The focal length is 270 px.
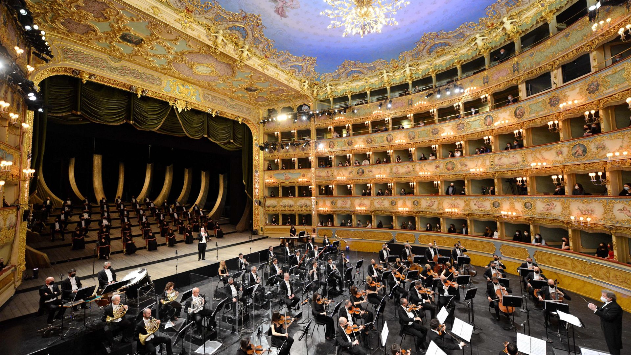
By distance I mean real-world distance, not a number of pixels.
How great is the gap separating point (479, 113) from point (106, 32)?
19.2m

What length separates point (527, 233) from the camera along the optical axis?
1348cm

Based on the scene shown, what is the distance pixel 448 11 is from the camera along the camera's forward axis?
1338 centimetres

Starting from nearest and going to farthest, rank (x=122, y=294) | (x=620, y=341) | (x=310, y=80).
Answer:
(x=620, y=341) < (x=122, y=294) < (x=310, y=80)

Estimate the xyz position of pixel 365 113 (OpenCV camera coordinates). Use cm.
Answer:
(377, -482, 2009)

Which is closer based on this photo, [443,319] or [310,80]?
[443,319]

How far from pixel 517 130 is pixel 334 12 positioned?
10.8m

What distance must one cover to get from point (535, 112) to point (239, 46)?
15.3 meters

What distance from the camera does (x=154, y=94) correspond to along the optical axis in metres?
15.9

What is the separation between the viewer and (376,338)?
764 centimetres

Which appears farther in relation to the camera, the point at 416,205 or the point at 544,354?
the point at 416,205

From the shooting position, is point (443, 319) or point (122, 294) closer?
point (443, 319)

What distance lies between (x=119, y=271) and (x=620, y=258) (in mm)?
19601

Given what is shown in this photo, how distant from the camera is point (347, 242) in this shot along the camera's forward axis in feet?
63.6

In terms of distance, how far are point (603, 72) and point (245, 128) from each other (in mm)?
20777

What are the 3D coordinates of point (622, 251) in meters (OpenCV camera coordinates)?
(11.01, 2.66, 9.51)

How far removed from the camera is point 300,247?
1770 cm

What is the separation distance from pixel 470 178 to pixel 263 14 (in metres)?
14.4

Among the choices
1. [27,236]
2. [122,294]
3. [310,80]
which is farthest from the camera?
[310,80]

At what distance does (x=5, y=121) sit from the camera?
27.8 feet

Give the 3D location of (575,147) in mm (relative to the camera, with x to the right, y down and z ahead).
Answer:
(10435, -1221, 10656)

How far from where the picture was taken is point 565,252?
11156 millimetres

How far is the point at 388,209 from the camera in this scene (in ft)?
60.2
